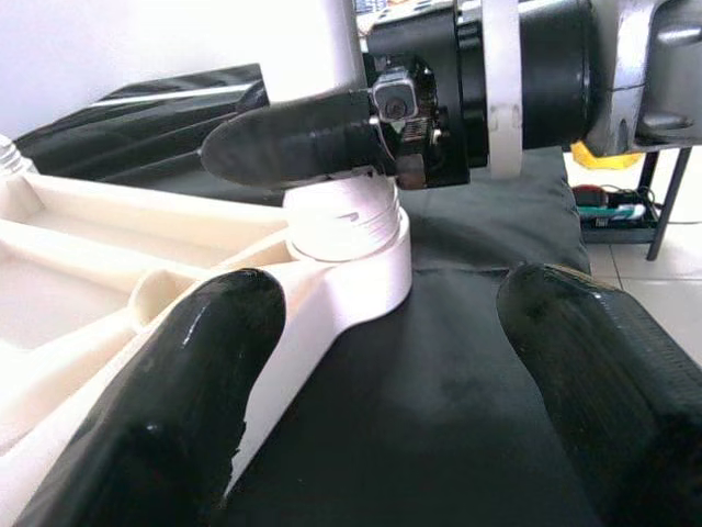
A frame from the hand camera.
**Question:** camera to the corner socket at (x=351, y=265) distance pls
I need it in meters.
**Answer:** About 0.196 meters.

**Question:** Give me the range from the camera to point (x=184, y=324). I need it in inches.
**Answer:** About 2.8 inches.

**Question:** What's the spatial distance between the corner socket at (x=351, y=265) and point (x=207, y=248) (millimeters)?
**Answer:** About 115 millimeters.

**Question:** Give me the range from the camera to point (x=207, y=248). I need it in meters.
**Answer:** About 0.270 meters.

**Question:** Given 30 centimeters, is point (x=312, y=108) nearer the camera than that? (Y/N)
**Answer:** Y.

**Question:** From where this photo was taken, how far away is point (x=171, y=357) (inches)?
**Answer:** About 2.6 inches.

